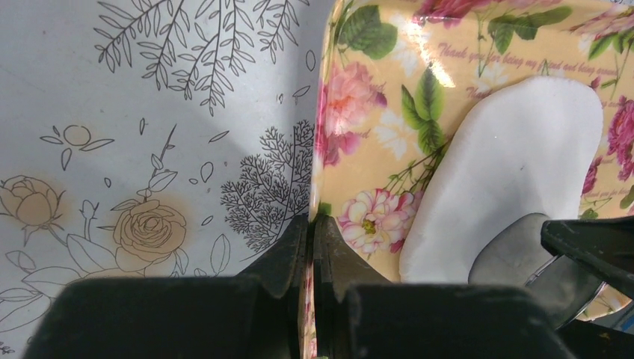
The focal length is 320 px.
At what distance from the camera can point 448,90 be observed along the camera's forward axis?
145 millimetres

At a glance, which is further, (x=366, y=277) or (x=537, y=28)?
(x=537, y=28)

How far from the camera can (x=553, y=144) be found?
0.552ft

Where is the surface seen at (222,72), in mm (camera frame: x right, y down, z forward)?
(-35, -40, 116)

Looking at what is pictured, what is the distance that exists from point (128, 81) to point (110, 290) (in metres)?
0.098

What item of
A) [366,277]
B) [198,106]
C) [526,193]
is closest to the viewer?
[366,277]

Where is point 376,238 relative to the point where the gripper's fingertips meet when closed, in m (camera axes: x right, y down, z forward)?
(0.032, 0.010, 0.016)

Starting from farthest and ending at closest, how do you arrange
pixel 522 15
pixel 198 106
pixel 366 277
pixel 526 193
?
pixel 526 193 > pixel 522 15 > pixel 198 106 > pixel 366 277

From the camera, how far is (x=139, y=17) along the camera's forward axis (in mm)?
102

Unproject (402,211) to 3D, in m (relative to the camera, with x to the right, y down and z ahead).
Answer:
(0.043, 0.014, 0.163)

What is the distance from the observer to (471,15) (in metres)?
0.134

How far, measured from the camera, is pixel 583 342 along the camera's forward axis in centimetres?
18.6

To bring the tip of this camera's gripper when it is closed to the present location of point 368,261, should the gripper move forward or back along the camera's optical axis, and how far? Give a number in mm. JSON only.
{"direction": "forward", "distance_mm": 20}

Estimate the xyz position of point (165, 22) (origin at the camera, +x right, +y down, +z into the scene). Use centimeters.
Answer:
(-5.0, -5.3, 10.5)

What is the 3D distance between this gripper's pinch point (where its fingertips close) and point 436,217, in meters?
0.060

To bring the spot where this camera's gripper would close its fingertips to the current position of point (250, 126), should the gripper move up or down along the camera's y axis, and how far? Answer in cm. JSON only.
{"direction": "up", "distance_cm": 4.1}

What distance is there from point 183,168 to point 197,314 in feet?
0.341

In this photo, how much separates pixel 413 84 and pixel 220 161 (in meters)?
0.088

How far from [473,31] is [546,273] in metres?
0.126

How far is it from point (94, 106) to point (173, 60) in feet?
0.099

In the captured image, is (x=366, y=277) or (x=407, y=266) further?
(x=407, y=266)

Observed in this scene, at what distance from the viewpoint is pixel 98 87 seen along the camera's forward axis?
105mm

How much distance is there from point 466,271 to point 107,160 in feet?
0.614

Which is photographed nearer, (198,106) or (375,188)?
(198,106)

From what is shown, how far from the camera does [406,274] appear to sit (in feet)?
0.563

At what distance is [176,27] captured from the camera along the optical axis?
10.6cm

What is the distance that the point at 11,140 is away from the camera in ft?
0.340
